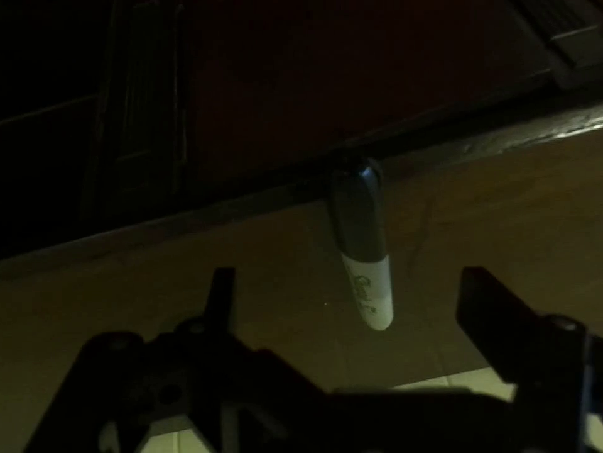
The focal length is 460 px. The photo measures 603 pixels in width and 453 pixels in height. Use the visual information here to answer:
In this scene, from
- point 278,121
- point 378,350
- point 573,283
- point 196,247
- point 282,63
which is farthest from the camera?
point 378,350

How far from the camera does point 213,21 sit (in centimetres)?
26.7

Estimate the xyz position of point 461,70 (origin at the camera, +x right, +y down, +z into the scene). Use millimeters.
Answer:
(63, -62, 190)

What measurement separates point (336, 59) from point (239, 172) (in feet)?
0.24

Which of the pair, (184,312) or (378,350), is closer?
(184,312)

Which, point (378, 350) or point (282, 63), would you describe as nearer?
point (282, 63)

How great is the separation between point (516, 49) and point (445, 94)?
34 millimetres

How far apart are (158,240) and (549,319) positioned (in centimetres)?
13.3

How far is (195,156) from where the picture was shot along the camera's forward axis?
207mm

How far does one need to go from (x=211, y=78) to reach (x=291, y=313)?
12.9 centimetres

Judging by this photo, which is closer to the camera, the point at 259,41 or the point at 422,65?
the point at 422,65

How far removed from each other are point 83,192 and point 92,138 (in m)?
0.04

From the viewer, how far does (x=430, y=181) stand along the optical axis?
176 mm

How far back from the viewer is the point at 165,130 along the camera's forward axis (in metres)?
0.22

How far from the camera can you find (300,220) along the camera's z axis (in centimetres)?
17.8

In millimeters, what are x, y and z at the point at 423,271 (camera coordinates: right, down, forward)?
(59, 22, 229)

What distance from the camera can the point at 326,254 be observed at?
0.658ft

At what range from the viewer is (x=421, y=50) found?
203 mm

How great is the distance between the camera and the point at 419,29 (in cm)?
21.1

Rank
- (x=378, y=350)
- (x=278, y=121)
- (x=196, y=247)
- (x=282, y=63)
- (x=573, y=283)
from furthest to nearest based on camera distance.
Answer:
1. (x=378, y=350)
2. (x=573, y=283)
3. (x=282, y=63)
4. (x=278, y=121)
5. (x=196, y=247)

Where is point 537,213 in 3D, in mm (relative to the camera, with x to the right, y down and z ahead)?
(101, -5, 206)

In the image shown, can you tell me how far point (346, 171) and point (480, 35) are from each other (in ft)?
0.32

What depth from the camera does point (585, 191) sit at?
0.652ft
